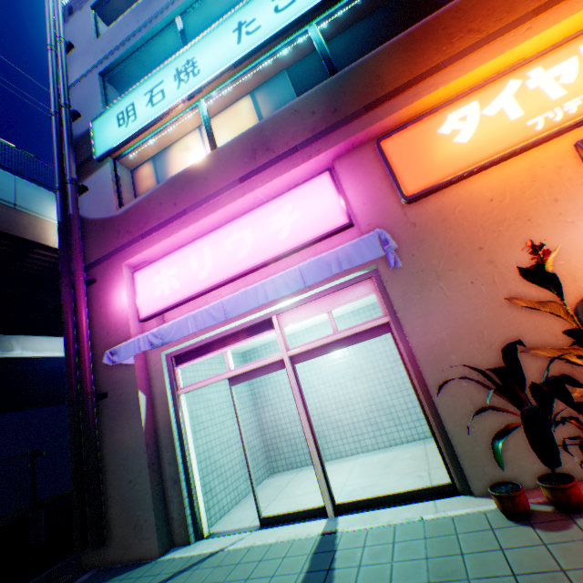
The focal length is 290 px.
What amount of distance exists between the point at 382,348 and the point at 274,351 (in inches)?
115

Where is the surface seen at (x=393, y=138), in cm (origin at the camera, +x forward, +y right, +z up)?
(470, 164, 248)

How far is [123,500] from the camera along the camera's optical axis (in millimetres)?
5164

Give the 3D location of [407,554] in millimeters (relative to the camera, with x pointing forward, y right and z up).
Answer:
(2969, 1183, -2677)

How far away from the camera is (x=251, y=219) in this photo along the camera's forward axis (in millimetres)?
5391

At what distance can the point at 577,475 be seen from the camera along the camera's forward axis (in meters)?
3.32

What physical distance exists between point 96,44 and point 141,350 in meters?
9.51

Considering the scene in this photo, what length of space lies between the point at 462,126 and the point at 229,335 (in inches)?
201

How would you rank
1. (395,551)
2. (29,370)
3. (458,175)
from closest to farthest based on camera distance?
(395,551)
(458,175)
(29,370)

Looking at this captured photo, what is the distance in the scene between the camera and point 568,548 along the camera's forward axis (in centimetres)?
242

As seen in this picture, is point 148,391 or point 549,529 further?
point 148,391

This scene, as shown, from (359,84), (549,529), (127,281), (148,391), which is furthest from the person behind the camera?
(127,281)

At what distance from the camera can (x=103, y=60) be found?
8.18 m

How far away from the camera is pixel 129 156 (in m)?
7.37

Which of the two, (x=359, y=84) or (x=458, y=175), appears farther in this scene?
(x=359, y=84)

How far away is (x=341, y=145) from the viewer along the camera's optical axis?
4.95 meters

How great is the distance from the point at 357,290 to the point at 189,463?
431cm

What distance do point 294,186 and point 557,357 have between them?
462 centimetres

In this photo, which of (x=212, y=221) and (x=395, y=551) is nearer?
(x=395, y=551)

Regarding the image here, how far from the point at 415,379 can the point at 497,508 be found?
5.16 feet

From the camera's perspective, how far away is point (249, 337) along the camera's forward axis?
17.5ft

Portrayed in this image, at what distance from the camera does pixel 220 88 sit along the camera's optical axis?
640cm

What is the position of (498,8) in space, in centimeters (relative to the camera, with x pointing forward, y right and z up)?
(437, 310, 424)
